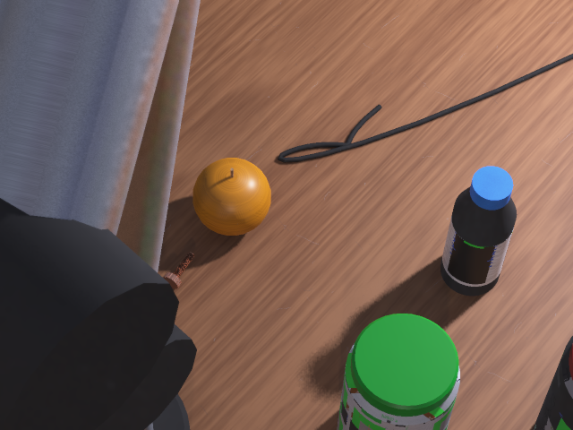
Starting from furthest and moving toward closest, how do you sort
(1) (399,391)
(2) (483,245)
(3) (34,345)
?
(2) (483,245) > (1) (399,391) > (3) (34,345)

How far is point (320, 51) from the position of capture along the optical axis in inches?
52.52

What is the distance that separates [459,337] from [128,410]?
326 millimetres

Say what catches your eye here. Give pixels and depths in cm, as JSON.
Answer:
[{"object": "bottle", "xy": [479, 233], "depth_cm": 113.3}]

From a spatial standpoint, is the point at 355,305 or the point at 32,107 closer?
the point at 32,107

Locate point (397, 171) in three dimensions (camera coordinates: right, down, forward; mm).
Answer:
(92, -36, 1269)

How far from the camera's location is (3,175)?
598mm

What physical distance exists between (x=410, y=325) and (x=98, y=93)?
48.7 centimetres

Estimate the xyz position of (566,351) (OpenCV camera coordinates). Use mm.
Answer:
(189, 92, 1039)

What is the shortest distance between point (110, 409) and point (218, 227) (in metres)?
0.562

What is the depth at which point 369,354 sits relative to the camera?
3.412 feet

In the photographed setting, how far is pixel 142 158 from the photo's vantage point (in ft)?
2.624

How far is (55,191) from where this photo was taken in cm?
60.0

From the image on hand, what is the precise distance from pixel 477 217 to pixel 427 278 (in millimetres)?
105

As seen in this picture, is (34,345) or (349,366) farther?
(349,366)

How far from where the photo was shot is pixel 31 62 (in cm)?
60.8

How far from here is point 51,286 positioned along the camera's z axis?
0.575m

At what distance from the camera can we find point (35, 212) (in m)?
0.596
